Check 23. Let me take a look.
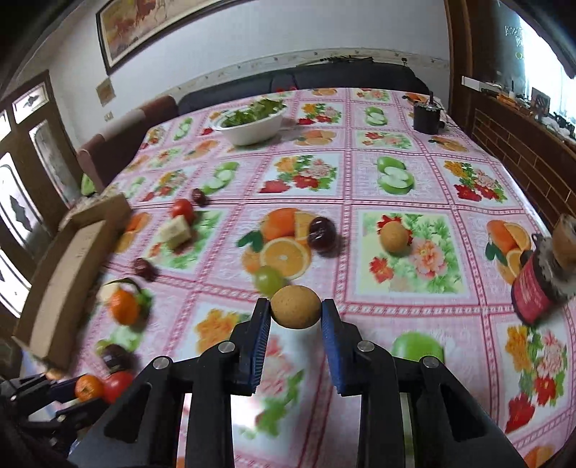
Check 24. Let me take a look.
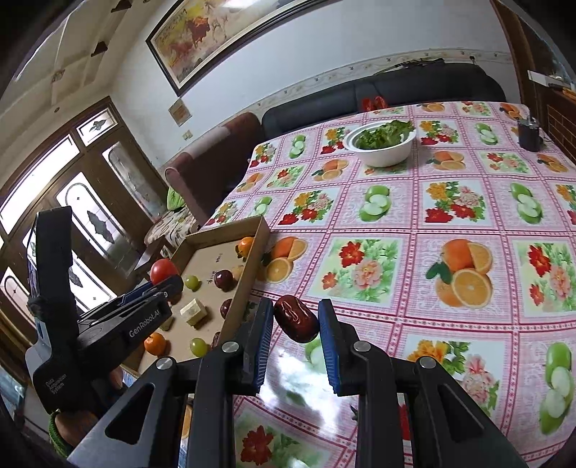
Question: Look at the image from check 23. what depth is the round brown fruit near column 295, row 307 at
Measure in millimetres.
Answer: 113

